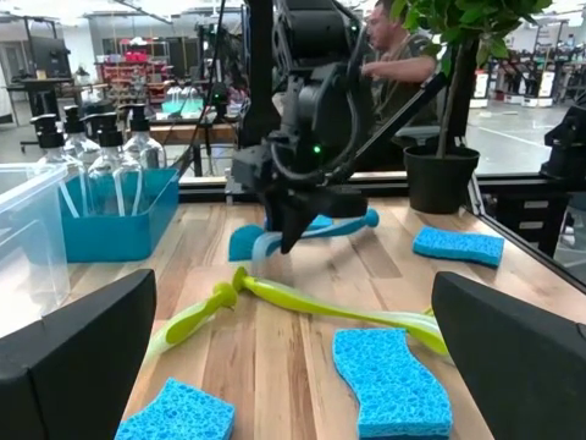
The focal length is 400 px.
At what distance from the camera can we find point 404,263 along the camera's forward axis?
52.1 cm

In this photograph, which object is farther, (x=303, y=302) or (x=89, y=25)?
(x=89, y=25)

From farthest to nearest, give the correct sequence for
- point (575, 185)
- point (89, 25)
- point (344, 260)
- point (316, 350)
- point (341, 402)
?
point (89, 25) → point (575, 185) → point (344, 260) → point (316, 350) → point (341, 402)

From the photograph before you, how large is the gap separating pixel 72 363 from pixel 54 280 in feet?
1.35

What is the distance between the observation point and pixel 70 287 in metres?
0.46

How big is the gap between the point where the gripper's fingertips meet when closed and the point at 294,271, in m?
0.39

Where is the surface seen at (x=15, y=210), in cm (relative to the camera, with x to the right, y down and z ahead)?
(-23.8, -0.8, 32.1)

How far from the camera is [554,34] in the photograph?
4267mm

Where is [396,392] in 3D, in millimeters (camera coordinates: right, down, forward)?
(75, 127, 294)

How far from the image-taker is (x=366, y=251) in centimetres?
55.7

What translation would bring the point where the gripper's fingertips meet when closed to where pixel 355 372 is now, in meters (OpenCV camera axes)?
(0.046, 0.100, 0.204)

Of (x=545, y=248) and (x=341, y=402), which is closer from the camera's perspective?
(x=341, y=402)

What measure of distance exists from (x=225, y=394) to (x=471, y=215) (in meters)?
0.54

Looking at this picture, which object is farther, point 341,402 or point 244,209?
point 244,209

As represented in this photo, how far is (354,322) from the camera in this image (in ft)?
1.31

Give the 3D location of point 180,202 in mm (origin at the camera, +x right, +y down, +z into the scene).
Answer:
(-223, -35, 764)

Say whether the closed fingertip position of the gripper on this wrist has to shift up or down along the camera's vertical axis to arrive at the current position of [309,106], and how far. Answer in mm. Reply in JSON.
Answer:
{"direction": "up", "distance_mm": 130}

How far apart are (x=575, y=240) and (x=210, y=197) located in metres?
2.32

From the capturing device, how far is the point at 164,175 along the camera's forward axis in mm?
734

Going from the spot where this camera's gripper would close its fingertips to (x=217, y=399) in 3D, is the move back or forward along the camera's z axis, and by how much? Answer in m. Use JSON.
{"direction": "forward", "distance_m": 0.173}

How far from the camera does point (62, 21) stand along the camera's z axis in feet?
13.53

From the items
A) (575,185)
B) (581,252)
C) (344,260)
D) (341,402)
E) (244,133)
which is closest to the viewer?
(341,402)

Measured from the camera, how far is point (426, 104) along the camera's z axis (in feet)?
2.33

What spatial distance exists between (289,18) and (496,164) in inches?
122.40

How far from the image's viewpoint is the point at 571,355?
2.66 inches

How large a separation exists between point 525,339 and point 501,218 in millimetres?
812

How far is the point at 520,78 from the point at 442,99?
4.56 meters
